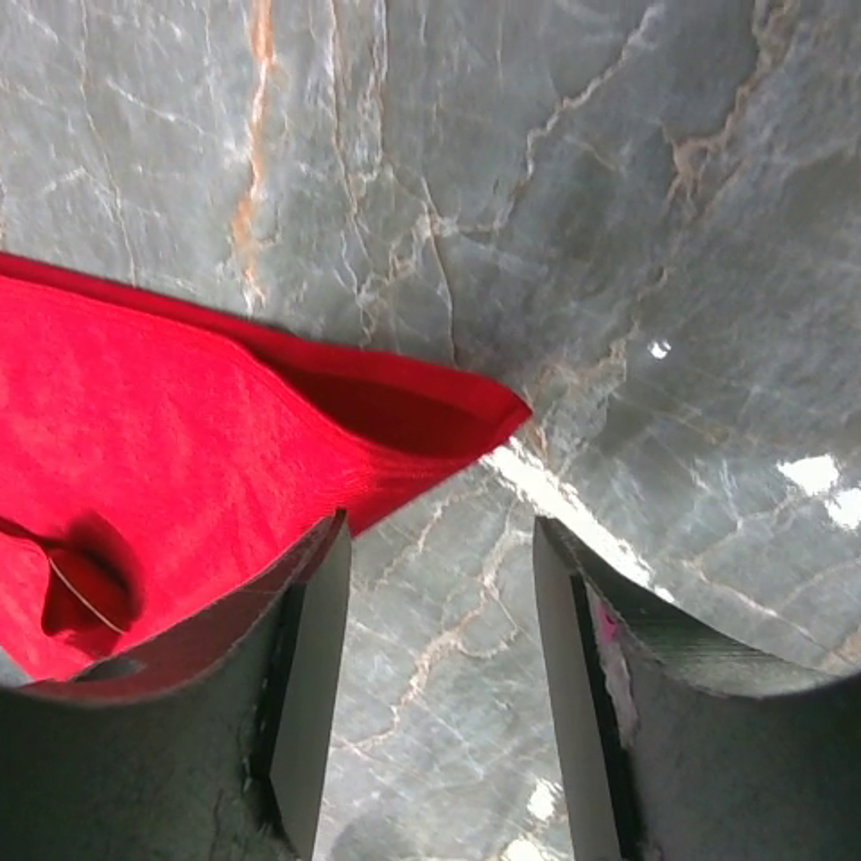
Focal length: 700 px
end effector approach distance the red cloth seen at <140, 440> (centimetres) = 7.7
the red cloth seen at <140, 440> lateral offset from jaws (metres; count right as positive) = -0.106
